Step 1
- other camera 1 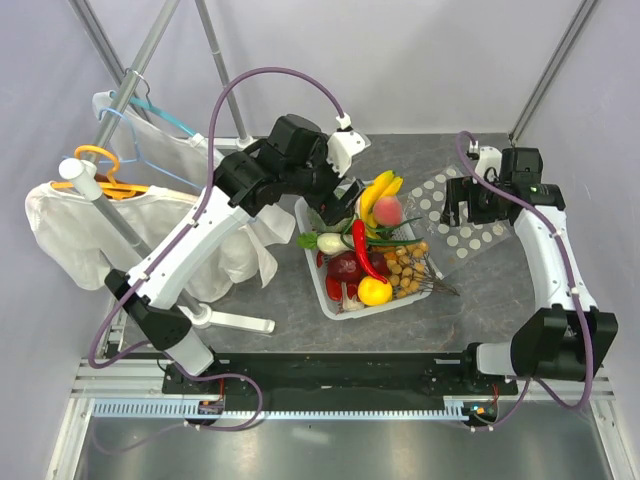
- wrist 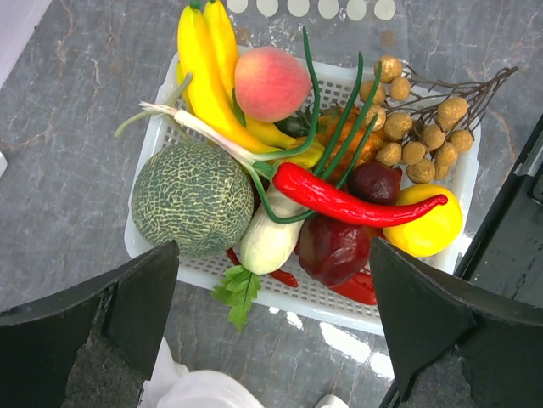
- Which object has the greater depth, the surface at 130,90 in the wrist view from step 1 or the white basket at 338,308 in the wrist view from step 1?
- The more distant is the surface at 130,90 in the wrist view from step 1.
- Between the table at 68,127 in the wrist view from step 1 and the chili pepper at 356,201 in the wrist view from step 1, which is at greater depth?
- I think the table.
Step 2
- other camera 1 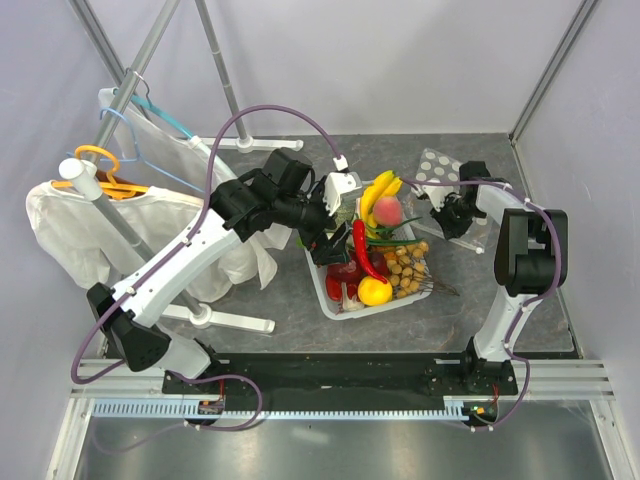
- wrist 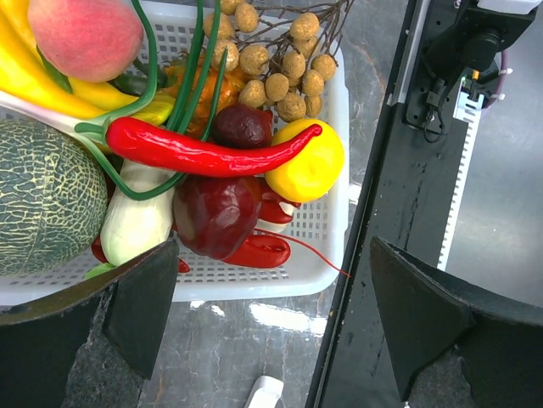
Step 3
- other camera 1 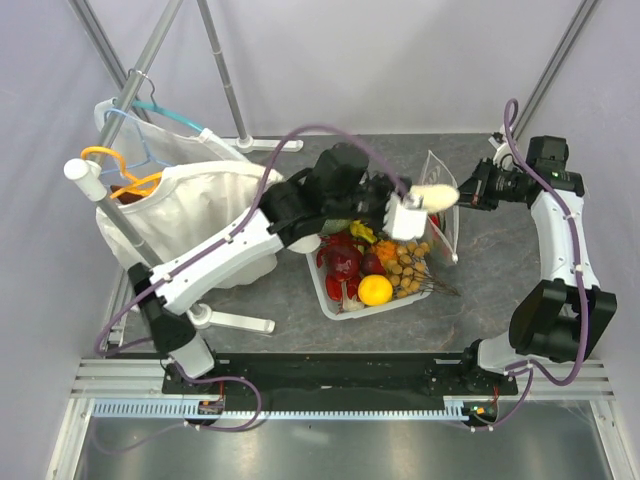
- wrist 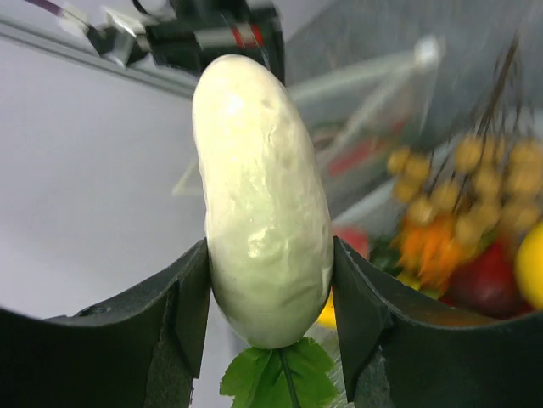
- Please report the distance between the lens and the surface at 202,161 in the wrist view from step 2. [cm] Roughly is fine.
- Approximately 24 cm.
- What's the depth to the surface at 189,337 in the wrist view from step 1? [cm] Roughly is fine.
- I'd say 46 cm.
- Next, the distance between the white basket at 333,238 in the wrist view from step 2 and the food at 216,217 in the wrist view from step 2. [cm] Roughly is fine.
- Looks like 12 cm.
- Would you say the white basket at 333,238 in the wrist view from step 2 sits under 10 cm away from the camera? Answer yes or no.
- No
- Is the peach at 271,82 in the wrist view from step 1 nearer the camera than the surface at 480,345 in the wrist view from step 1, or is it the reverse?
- the surface at 480,345 in the wrist view from step 1
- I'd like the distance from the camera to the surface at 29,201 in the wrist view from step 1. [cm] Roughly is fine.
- Around 48 cm.
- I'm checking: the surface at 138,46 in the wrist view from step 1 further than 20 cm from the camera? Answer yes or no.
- Yes
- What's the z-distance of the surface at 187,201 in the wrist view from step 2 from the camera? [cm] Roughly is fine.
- It's about 28 cm away.
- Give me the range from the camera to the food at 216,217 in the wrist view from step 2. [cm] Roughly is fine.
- Roughly 27 cm from the viewpoint.
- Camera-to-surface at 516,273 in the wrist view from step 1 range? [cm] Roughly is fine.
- Looks like 44 cm.
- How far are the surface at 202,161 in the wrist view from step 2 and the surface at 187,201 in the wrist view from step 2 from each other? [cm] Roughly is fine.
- Somewhere around 5 cm.
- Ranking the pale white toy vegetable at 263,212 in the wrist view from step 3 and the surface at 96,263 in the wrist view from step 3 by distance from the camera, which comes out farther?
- It would be the surface at 96,263 in the wrist view from step 3.
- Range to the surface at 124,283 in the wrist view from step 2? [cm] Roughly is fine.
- Estimated at 10 cm.
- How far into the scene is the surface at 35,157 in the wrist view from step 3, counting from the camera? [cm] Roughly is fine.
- It's roughly 57 cm from the lens.
